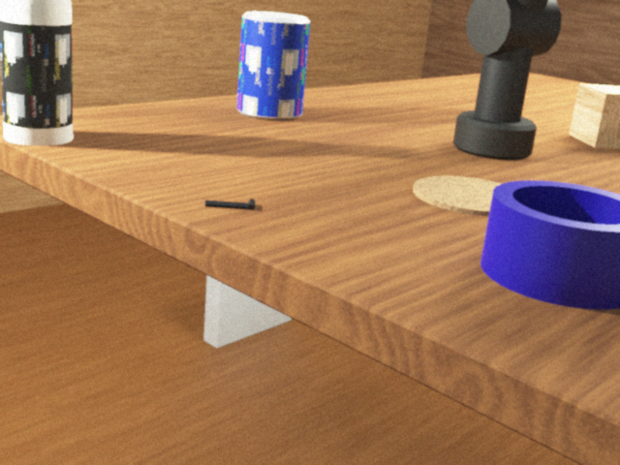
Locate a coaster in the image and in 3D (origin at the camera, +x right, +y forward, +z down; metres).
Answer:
(456, 194), at (0.120, 0.647, -0.031)

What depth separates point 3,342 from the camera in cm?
205.7

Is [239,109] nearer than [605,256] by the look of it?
No

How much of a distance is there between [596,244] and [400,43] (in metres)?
3.85

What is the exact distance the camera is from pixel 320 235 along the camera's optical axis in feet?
1.76

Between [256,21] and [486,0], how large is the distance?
23.8cm

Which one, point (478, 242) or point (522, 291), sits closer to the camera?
point (522, 291)

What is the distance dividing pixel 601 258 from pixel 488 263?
0.07 meters

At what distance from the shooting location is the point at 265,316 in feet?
7.32

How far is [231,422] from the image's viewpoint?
1.81 meters

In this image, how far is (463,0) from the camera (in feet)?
13.32

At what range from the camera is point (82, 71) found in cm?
300.6

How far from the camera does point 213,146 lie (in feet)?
2.42

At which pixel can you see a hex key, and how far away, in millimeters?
(232, 204), 572 millimeters

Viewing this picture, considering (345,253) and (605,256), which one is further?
(345,253)

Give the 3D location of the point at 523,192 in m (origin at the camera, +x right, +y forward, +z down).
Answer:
(0.139, 0.518, -0.026)

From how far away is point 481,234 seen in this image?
0.57 meters

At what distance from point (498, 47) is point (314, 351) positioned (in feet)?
4.92

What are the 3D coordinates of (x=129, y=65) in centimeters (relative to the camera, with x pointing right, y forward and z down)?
(-71.2, 313.0, -65.9)
